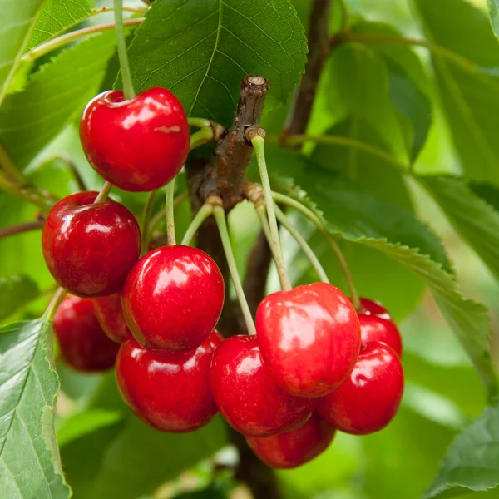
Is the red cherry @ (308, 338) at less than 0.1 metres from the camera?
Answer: No
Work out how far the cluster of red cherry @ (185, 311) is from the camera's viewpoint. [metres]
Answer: 0.208
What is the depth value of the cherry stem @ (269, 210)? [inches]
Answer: 8.4
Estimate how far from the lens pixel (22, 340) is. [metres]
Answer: 0.246
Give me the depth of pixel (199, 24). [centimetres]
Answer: 21.9
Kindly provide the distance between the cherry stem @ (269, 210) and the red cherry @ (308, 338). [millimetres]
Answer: 30
